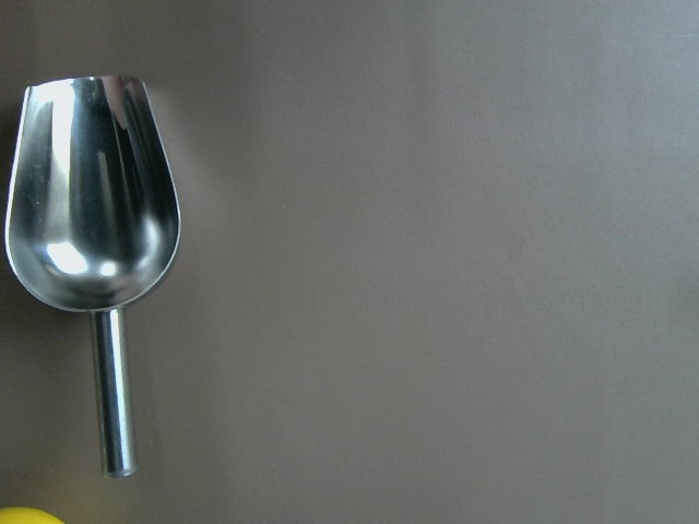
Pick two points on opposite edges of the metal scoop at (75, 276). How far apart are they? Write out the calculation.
Real span ≈ 8.1 cm
Opposite edges: (16, 276), (164, 276)
Span in the image = 164 − 16 = 148 px
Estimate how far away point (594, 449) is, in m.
0.37
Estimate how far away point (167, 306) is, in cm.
33.5
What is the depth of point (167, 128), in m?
0.33
